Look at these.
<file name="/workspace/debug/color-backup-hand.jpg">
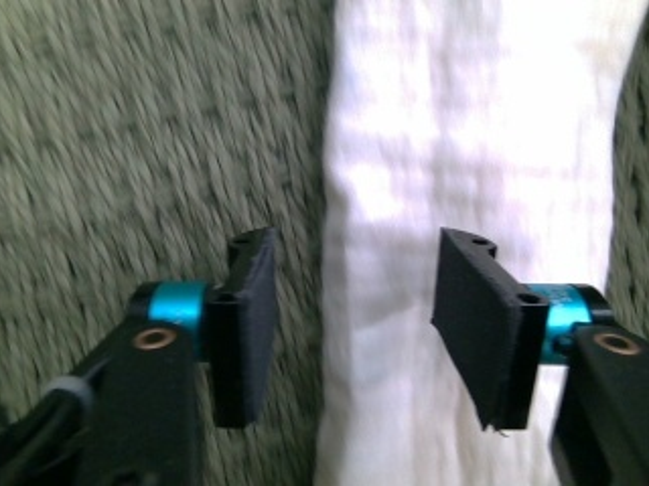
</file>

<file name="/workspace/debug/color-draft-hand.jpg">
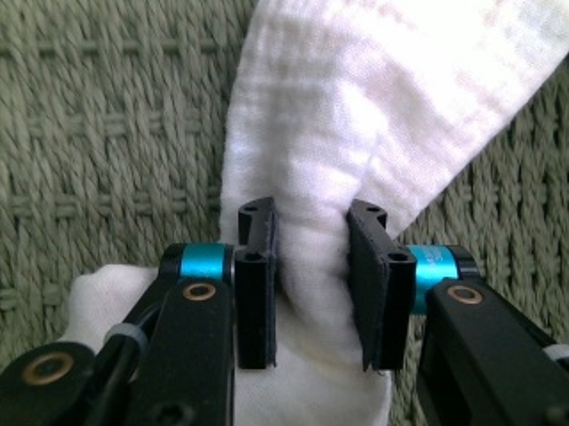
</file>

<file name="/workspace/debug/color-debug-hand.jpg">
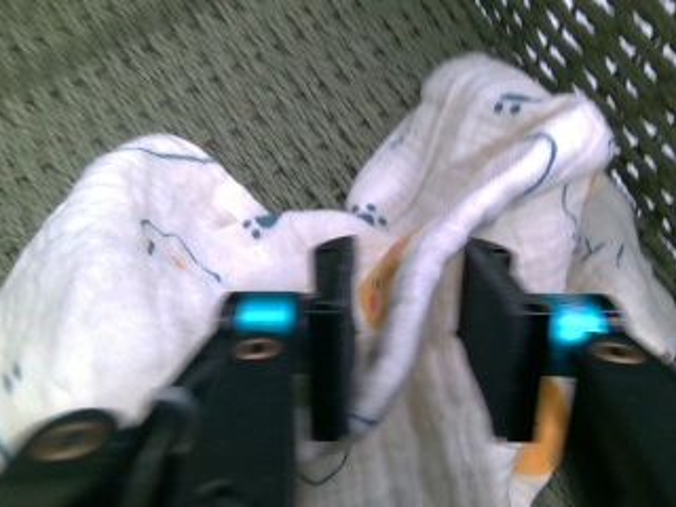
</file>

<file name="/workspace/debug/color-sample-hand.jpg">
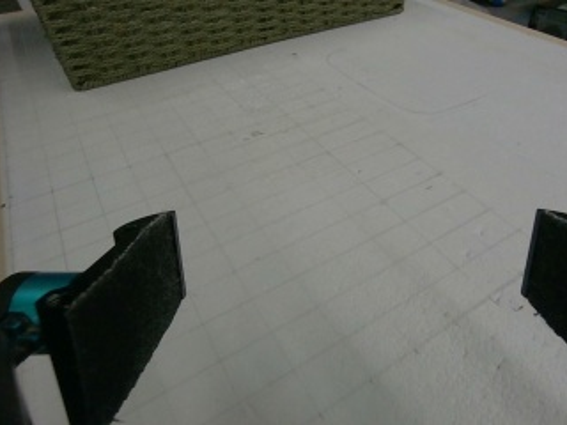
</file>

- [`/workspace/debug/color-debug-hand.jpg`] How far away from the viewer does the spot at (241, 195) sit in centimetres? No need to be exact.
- Approximately 18 centimetres.
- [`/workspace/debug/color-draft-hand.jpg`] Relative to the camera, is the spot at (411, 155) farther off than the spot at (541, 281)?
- No.
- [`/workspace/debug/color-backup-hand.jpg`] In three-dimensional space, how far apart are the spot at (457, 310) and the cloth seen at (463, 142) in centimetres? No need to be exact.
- Approximately 4 centimetres.
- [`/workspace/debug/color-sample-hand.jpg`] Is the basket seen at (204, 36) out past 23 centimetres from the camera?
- Yes.
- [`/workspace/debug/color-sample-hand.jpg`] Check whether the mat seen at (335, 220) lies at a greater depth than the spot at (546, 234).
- Yes.
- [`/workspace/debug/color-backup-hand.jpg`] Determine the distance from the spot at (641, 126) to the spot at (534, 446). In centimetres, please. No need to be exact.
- Approximately 10 centimetres.
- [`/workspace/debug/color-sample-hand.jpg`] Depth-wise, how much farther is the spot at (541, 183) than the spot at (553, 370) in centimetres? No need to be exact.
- Approximately 8 centimetres.
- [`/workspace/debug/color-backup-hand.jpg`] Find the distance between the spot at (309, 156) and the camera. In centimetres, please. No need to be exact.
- Approximately 12 centimetres.
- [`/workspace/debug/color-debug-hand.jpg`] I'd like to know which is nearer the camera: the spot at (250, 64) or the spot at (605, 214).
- The spot at (605, 214).
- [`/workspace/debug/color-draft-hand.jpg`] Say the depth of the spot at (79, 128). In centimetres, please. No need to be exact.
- Approximately 10 centimetres.
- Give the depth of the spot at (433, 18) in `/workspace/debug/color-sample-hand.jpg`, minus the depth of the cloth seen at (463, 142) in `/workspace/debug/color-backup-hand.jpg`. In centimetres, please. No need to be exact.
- 35 centimetres.
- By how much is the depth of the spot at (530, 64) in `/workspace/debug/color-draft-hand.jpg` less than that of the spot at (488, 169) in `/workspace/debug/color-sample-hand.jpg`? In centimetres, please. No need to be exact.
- 13 centimetres.
